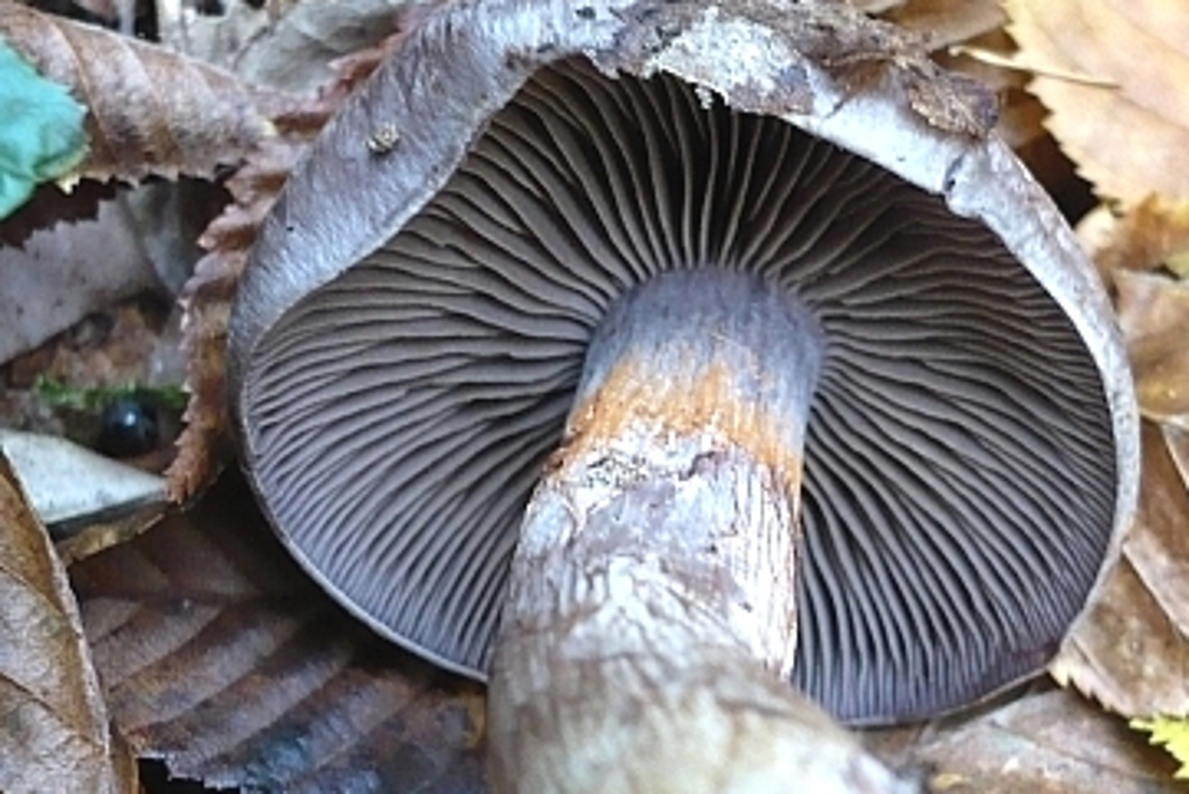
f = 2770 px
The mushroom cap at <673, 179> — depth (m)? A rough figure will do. Depth: 0.19 m.
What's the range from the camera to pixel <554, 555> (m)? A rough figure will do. 0.18 m, roughly.
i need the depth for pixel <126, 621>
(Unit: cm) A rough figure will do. 20 cm from the camera.
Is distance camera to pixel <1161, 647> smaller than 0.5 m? yes
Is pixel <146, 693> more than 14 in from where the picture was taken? no
